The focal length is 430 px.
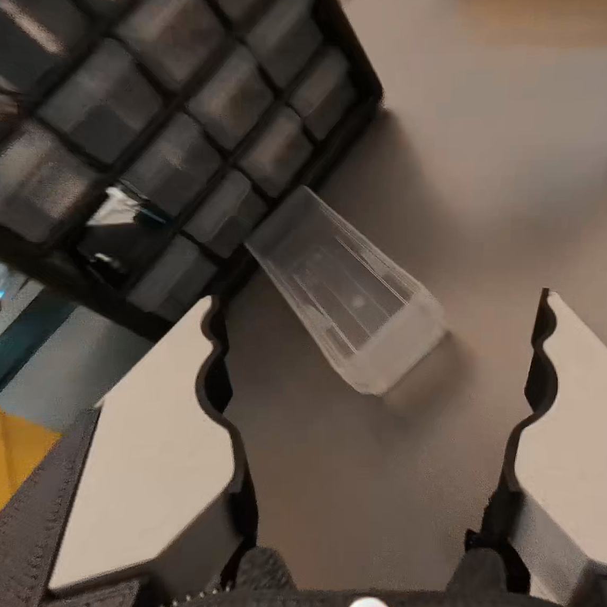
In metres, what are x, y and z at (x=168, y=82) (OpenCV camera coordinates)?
(-0.074, -0.130, 0.284)

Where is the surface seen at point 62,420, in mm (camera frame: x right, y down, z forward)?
(-193, 101, 400)

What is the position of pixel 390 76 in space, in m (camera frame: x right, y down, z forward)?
(0.083, -0.200, 0.383)

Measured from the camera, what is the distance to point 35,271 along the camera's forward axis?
27.6 cm

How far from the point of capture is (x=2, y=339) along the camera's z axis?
587 mm

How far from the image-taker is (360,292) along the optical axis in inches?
10.48

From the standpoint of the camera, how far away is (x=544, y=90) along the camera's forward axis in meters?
0.262

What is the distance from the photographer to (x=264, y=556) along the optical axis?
0.060m

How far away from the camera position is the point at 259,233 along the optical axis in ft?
1.061

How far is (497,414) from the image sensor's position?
175 millimetres

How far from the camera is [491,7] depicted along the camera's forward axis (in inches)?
13.61

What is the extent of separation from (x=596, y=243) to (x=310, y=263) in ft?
0.602

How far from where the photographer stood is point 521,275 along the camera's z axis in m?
0.203
